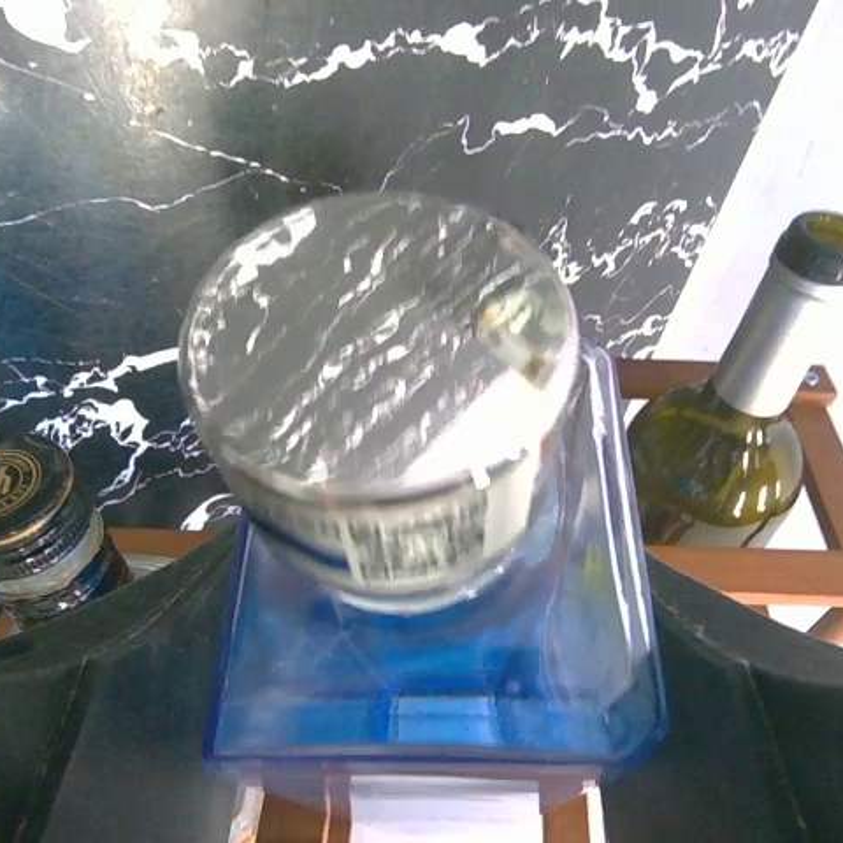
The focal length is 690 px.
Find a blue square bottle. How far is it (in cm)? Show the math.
Location: (445, 677)
Edges: (398, 193), (439, 763)
Size in pixels = √((439 - 398)² + (763 - 193)²) = 571 px
True size ≈ 6.9 cm
Distance from the camera = focal length · true size / size in pixels = 690 · 6.9 / 571 = 8.3 cm
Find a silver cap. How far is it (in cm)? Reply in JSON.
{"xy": [378, 352], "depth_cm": 7.2}
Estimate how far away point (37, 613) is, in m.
0.160
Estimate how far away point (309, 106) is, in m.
0.236
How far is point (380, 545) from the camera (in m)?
0.072
